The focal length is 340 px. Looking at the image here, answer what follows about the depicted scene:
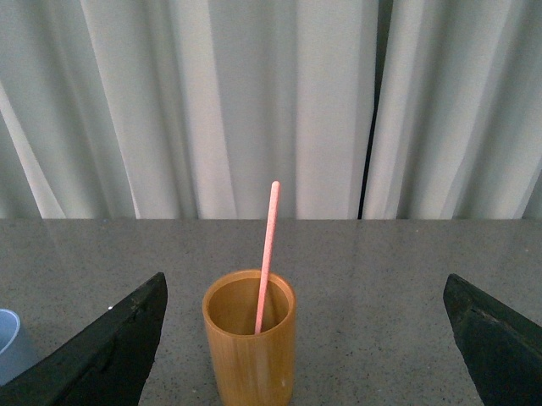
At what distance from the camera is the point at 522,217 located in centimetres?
68.0

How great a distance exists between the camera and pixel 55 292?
0.499 meters

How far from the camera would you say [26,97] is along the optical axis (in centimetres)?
53.9

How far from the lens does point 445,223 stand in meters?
0.654

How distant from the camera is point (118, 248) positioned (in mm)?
598

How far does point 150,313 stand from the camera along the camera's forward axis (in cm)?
8.7

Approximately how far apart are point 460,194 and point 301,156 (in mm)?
330

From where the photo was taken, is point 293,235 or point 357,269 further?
point 293,235

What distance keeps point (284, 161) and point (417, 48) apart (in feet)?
0.913

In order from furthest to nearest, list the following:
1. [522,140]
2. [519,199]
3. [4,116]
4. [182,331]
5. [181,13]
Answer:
[519,199], [522,140], [4,116], [181,13], [182,331]

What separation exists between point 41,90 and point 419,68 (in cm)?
60.4

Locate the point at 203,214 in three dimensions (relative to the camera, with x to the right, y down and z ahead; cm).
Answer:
(-13.8, 1.5, 68.8)

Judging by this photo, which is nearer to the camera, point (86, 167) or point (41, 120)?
point (41, 120)

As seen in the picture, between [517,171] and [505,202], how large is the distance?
6.9 centimetres

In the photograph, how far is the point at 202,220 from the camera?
681mm

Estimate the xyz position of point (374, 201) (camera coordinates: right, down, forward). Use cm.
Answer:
(20.0, -1.1, 65.3)

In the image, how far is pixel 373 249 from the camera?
1.909ft
